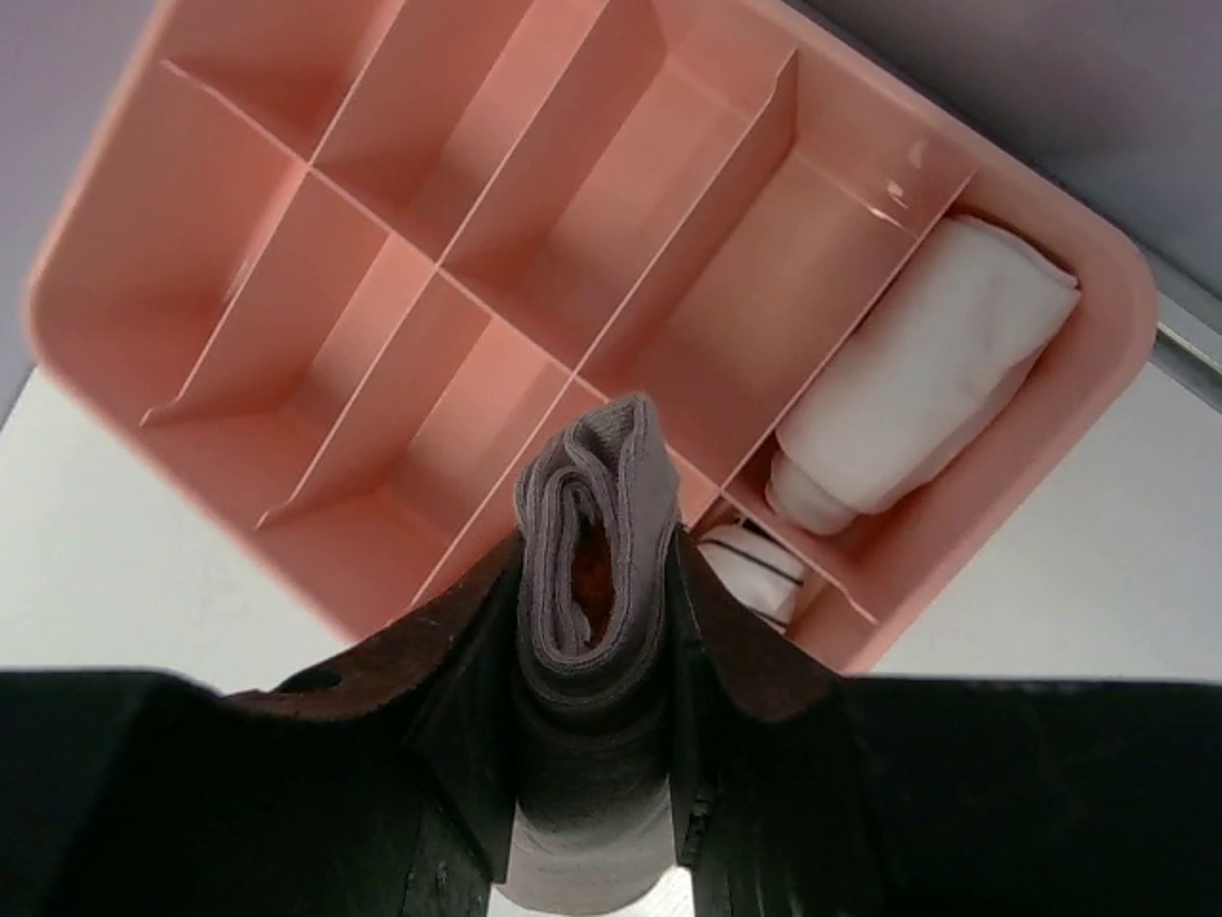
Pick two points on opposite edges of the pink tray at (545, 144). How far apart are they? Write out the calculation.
Real size ≈ 35.3 cm
Edge pixels: (36, 282), (1144, 357)
Apparent size = √((1144 − 36)² + (357 − 282)²) = 1111 px
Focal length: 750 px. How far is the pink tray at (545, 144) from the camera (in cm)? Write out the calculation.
Depth = focal length × real size / apparent size = 750 × 35.3 / 1111 = 23.8 cm
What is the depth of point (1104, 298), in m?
0.198
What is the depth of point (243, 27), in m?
0.260
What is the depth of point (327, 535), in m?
0.280
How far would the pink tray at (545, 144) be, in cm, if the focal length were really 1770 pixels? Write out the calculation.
Depth = focal length × real size / apparent size = 1770 × 35.3 / 1111 = 56.2 cm
